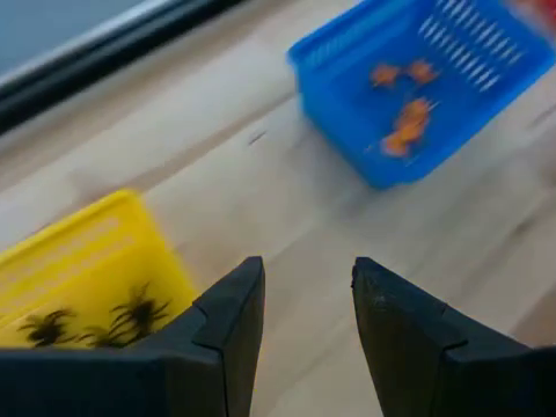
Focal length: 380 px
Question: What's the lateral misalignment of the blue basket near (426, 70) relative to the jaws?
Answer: right: 107 millimetres

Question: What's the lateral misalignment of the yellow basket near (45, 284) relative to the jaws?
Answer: left: 144 millimetres

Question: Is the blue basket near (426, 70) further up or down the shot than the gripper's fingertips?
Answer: up

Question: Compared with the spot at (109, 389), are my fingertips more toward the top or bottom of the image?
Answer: top

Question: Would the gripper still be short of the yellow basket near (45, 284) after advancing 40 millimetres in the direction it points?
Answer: yep

